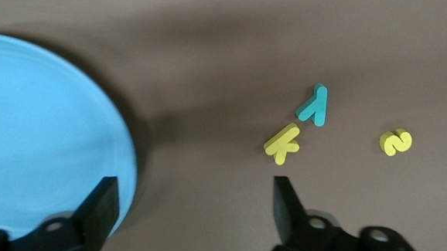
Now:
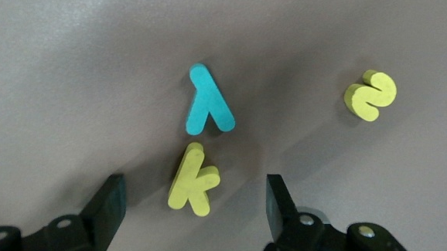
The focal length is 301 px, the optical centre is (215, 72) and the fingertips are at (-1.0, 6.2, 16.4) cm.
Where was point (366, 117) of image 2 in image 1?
[388, 152]
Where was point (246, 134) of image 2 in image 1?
[323, 132]
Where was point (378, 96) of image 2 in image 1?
[400, 144]
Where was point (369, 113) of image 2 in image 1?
[390, 151]
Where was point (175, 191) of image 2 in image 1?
[273, 145]
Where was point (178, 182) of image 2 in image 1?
[278, 141]
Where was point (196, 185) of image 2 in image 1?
[285, 146]
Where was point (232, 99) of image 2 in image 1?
[329, 111]
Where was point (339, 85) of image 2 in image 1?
[381, 128]
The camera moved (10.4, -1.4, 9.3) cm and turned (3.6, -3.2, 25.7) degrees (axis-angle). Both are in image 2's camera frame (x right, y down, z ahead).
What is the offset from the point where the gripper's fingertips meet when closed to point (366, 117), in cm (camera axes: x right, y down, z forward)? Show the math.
Match in image 1: (388, 152)
Lens distortion: small
With the camera's turn undone = (388, 152) rotated by (-3.6, 3.2, -25.7) degrees = (436, 84)
Disparity in x = 436 − 366 = 70 px
Pixels from centre = 436 − 215 = 221 px
Depth = (focal length × move right − pixels from centre × move ahead) ÷ disparity = (301 × 10.4 − 221 × 9.3) ÷ 70 = (3130.4 − 2055.3) ÷ 70 = 1075.1 ÷ 70 = 15.4 cm
Right of the camera = (x − centre x) × depth ÷ focal length = (366 − 215) × 15.4 ÷ 301 = 7.7 cm
Down from the camera = (y − centre y) × depth ÷ focal length = (117 − 72) × 15.4 ÷ 301 = 2.3 cm
Offset = (right, down, depth) − fingertips = (7.7, 2.3, 15.4) − (-1.0, 6.2, 16.4) = (8.7, -3.9, -1.0) cm
If I closed now, would that point be between the fingertips? no
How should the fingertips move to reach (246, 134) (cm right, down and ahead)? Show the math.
Match in image 1: (323, 132)
Lens distortion: small
With the camera's turn undone = (323, 132) rotated by (-3.6, 3.2, -25.7) degrees = (363, 94)
Disparity in x = 363 − 246 = 117 px
Pixels from centre = 363 − 215 = 148 px
Depth = (focal length × move right − pixels from centre × move ahead) ÷ disparity = (301 × 10.4 − 148 × 9.3) ÷ 117 = (3130.4 − 1376.4) ÷ 117 = 1754 ÷ 117 = 15.0 cm
Right of the camera = (x − centre x) × depth ÷ focal length = (246 − 215) × 15.0 ÷ 301 = 1.5 cm
Down from the camera = (y − centre y) × depth ÷ focal length = (134 − 72) × 15.0 ÷ 301 = 3.1 cm
Offset = (right, down, depth) − fingertips = (1.5, 3.1, 15.0) − (-1.0, 6.2, 16.4) = (2.5, -3.1, -1.4) cm
If I closed now, would that point be between the fingertips? no
